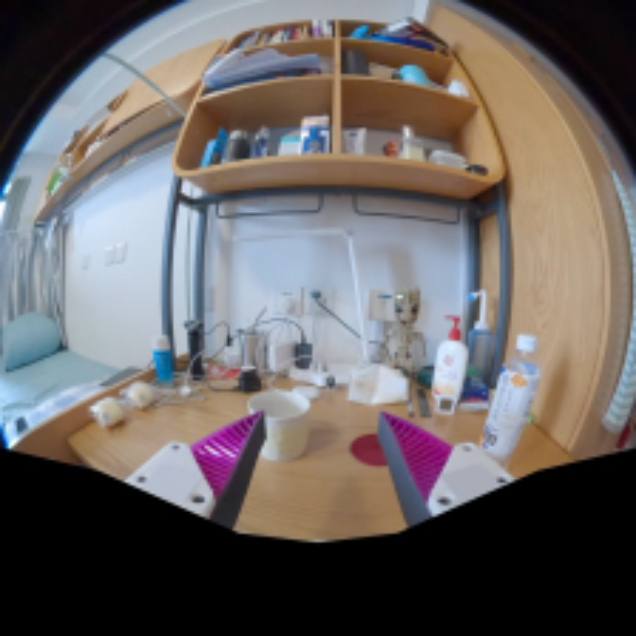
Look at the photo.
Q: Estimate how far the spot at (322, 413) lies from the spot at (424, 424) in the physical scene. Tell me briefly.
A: Measured in 3D, the distance from the spot at (424, 424) to the spot at (322, 413) is 0.203 meters.
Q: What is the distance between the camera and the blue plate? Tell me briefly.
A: I can't find the blue plate in this picture.
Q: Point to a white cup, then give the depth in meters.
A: (288, 427), 0.298 meters
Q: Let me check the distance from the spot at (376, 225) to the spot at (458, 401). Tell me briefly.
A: The real-world distance between the spot at (376, 225) and the spot at (458, 401) is approximately 0.519 meters.
